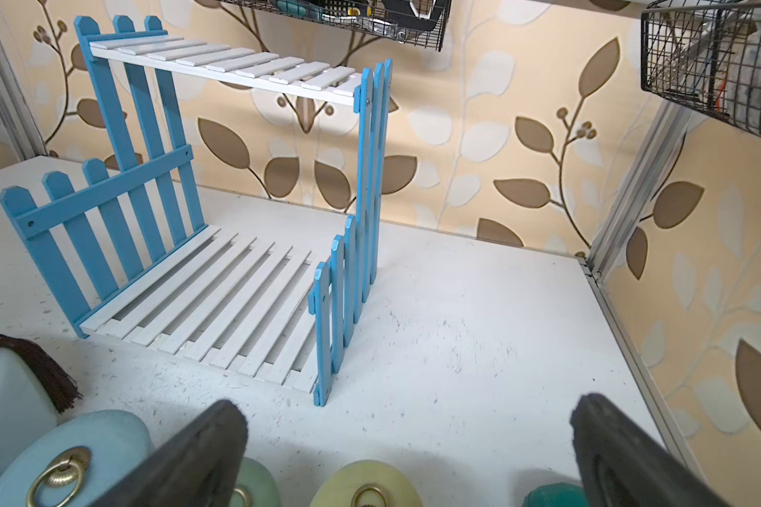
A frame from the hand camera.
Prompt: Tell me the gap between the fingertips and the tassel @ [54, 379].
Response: 38.6 centimetres

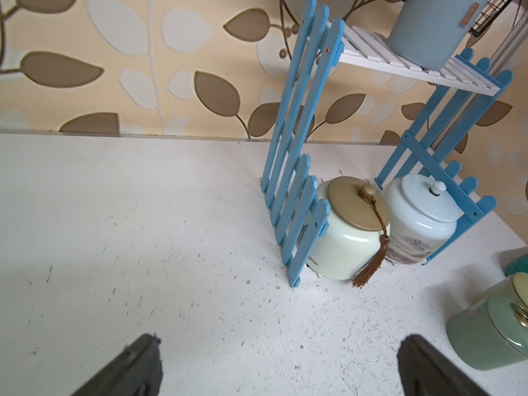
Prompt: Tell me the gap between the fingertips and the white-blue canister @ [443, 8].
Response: 33.9 centimetres

